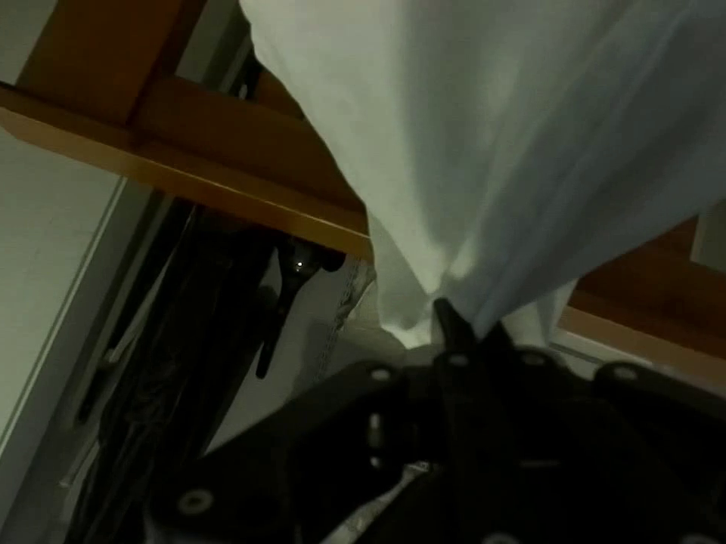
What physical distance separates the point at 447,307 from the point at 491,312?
0.045 ft

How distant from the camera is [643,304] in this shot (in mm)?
376

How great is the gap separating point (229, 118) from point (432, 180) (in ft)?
0.765

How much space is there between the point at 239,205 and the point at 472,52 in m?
0.229

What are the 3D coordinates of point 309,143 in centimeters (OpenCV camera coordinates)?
(-3.4, -8.3, 35.5)

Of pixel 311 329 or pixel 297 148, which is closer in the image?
pixel 297 148

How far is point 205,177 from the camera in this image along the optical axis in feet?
1.101

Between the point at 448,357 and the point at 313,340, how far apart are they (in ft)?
5.842

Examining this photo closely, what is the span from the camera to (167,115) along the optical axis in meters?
0.350

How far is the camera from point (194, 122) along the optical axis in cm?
35.1

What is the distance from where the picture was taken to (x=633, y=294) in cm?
37.7

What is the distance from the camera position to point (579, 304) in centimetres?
37.0

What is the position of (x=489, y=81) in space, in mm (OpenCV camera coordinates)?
(34, -51, 150)

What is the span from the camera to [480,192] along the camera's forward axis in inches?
6.11

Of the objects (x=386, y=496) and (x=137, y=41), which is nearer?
(x=386, y=496)

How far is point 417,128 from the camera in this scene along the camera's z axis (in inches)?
6.17

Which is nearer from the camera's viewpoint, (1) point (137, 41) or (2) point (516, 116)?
(2) point (516, 116)
